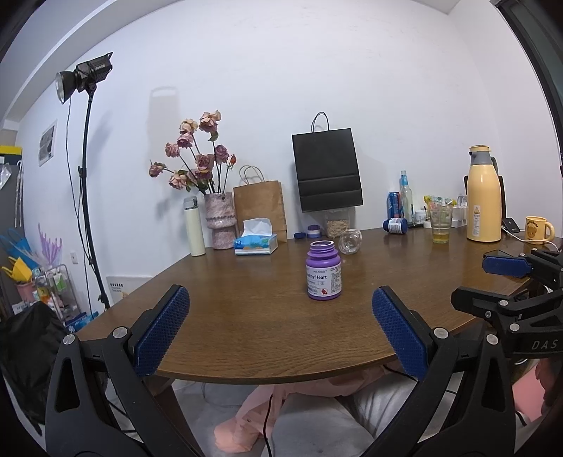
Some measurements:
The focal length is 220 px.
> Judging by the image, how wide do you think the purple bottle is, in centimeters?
6.1 cm.
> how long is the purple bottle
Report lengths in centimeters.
10.5 cm.
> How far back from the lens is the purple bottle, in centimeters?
35.4 cm.
